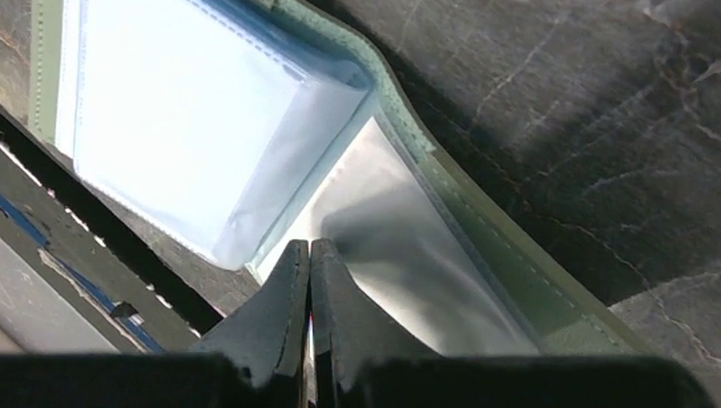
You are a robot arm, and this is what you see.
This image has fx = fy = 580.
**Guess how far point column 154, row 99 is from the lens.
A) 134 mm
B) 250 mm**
A

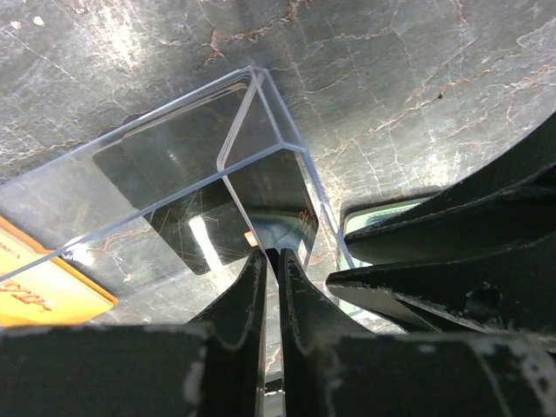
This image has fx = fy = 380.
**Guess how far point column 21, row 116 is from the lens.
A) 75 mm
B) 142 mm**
B

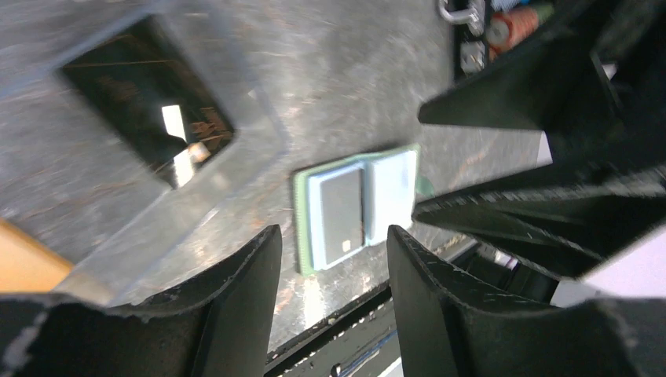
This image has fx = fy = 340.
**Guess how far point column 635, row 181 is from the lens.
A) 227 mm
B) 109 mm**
B

